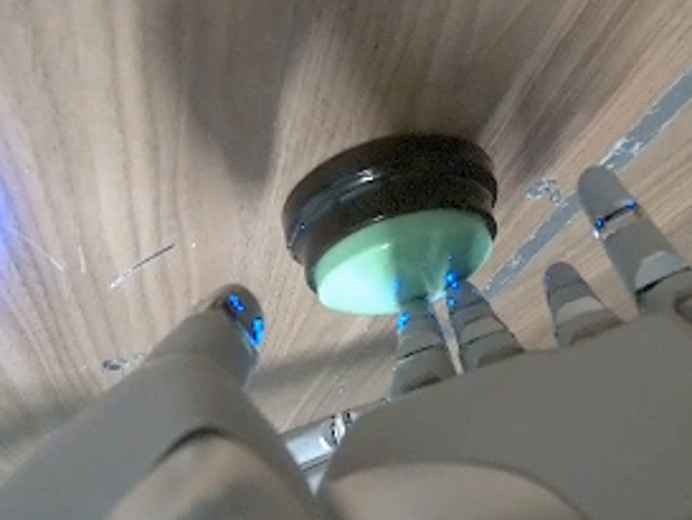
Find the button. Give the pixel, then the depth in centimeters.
column 391, row 229, 17.8cm
